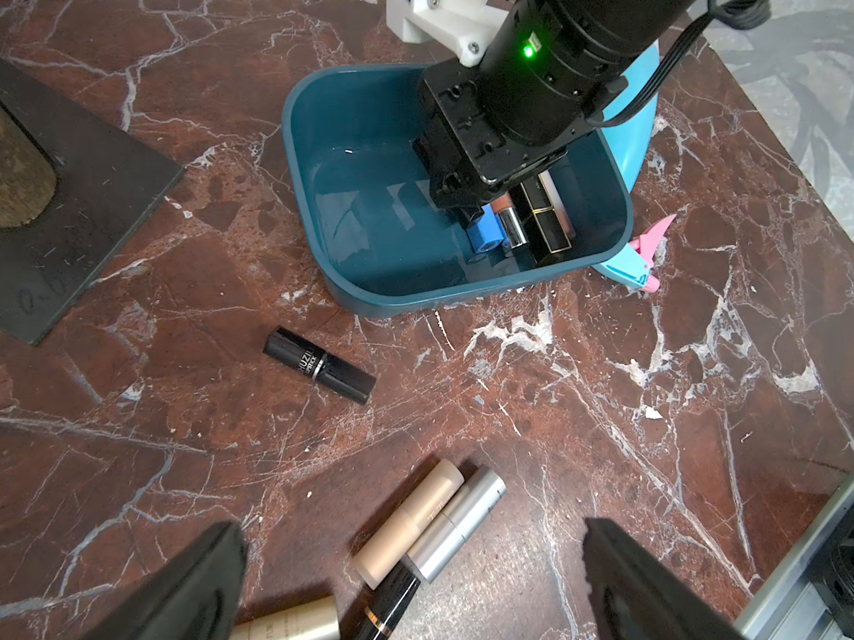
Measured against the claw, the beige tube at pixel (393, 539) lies left.
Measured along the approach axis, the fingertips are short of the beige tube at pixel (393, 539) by 8.8 centimetres.
